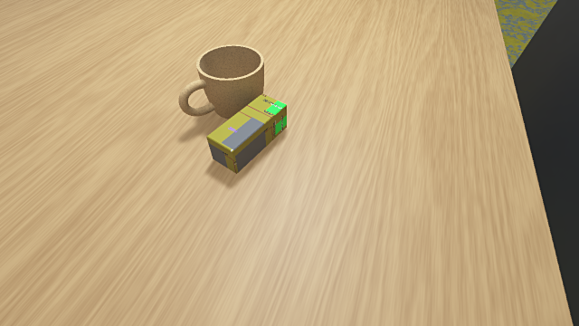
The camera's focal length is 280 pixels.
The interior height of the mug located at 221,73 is 6 centimeters.
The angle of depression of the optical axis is 50 degrees.
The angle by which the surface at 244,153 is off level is 90 degrees.
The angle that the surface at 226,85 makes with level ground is 89 degrees.
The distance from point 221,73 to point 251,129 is 12 centimeters.
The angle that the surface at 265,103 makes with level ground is 0 degrees.
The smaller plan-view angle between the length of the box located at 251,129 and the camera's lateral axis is 54 degrees.
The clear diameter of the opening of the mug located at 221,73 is 7 centimeters.
